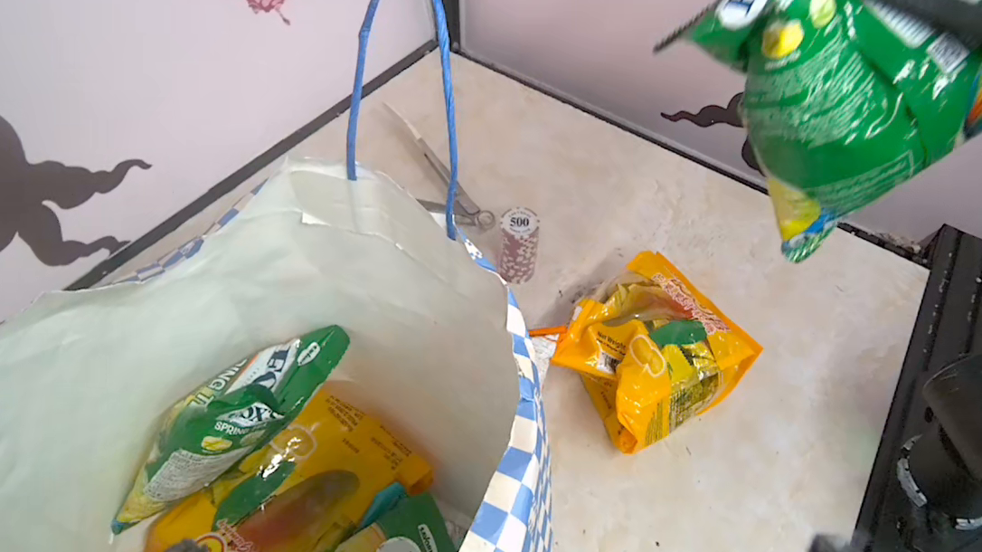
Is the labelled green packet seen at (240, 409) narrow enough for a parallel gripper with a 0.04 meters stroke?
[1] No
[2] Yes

1

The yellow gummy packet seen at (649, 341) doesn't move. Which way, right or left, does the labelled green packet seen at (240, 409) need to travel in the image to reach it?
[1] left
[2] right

2

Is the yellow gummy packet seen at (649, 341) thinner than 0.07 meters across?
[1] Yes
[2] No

2

